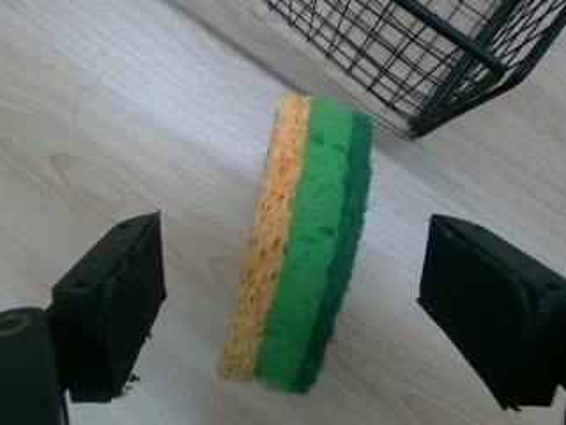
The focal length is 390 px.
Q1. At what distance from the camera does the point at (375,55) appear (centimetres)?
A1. 19.8

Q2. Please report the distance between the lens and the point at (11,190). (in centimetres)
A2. 18.8

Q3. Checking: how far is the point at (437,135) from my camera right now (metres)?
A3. 0.198

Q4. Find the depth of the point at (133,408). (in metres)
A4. 0.186

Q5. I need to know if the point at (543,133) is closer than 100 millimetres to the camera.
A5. No.

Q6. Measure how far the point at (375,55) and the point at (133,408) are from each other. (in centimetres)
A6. 21.5

